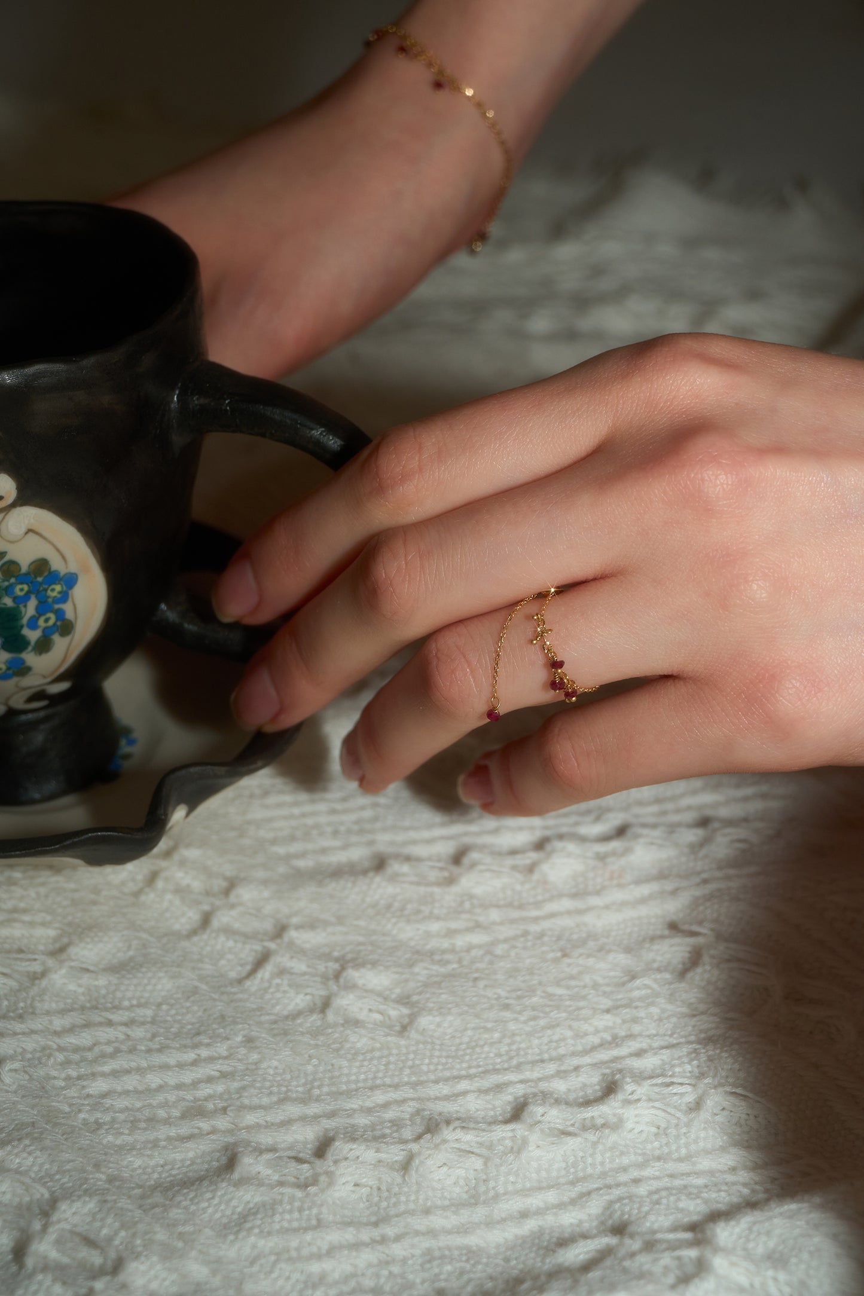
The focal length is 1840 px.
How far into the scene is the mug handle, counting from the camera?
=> ~28.0cm
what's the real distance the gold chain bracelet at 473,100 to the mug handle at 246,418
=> ~15.2cm
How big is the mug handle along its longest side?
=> ~4.3cm
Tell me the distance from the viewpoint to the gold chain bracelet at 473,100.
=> ~40.1cm
